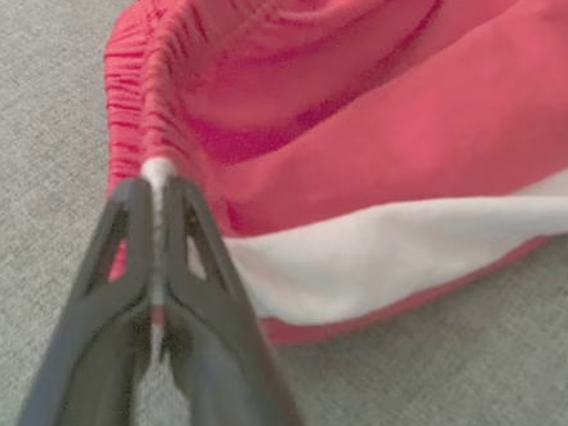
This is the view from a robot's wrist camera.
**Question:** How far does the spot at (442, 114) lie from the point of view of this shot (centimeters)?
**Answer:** 15.1

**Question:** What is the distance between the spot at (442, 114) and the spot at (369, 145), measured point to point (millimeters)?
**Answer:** 20

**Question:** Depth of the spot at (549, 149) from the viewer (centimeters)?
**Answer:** 15.9

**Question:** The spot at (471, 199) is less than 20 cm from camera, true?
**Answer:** Yes.

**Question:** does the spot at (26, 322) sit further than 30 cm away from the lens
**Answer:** No.

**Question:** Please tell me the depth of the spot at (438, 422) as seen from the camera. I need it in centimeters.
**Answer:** 13.0

